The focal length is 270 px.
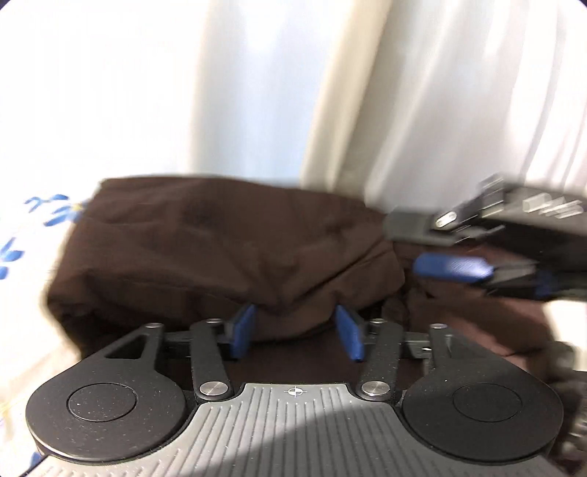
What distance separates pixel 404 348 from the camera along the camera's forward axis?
3.26 inches

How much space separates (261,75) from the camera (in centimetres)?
28.7

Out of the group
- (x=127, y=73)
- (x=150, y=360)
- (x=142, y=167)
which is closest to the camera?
(x=150, y=360)

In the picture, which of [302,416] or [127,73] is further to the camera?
[127,73]

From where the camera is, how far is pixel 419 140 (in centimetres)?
35.5

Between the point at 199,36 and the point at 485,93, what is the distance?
1.408 ft

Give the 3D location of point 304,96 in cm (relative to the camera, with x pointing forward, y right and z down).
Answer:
(30.5, 1.4, -19.1)

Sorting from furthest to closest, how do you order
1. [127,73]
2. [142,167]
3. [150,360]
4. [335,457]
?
1. [142,167]
2. [127,73]
3. [150,360]
4. [335,457]

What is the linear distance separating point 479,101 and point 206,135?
0.42 meters

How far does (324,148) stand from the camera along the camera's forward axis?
343mm

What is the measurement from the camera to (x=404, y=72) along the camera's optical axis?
0.29 metres

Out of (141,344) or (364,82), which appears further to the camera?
(364,82)

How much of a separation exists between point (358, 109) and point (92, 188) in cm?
43.2

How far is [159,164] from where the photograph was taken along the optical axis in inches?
13.65

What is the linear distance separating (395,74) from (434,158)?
0.488ft

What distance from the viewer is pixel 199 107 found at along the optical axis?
30.4 cm

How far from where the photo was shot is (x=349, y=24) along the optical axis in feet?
0.81

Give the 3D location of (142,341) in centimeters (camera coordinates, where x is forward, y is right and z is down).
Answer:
(8.1, -5.4, 3.4)

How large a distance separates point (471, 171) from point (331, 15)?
336 mm

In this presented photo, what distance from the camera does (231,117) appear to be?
1.037 ft

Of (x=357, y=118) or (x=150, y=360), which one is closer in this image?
(x=150, y=360)

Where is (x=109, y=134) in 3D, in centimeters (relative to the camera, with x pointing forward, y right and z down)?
(30.9, -27.7, -16.9)

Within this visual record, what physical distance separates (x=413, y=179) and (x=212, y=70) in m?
0.34
